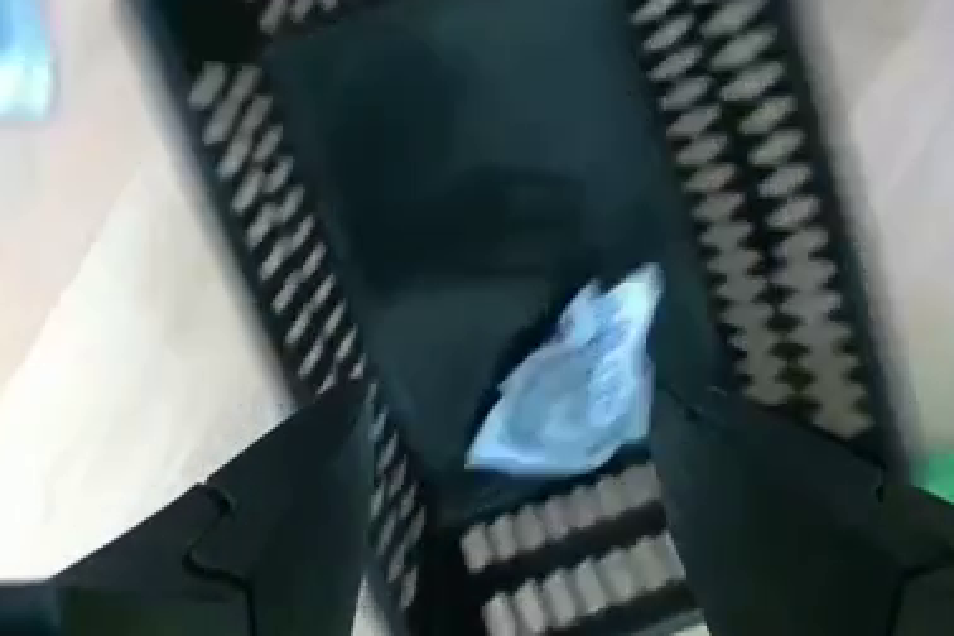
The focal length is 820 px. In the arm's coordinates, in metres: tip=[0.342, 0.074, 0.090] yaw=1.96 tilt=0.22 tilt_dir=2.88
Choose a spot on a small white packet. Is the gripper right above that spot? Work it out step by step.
Small white packet: pixel (566, 415)
Spot straight below the gripper: (424, 275)
Gap right in the picture ≈ 0.031 m
Gap up in the picture ≈ -0.032 m
Picture right, in the arm's axes = (cos(yaw), sin(yaw)) = (cos(1.96), sin(1.96)) = (-0.379, 0.925)
Picture up, in the arm's axes = (-sin(yaw), cos(yaw)) = (-0.925, -0.379)
Move = gap right · picture right + gap up · picture up = 0.031 · (-0.379, 0.925) + (-0.032) · (-0.925, -0.379) = (0.018, 0.041) m
New position = tip + move = (0.342, 0.074) + (0.018, 0.041) = (0.360, 0.115) m
Distance to move = √(0.018² + 0.041²) = 0.045 m
Lined up (within 0.02 m)? 0.045 ≥ 0.02, so no
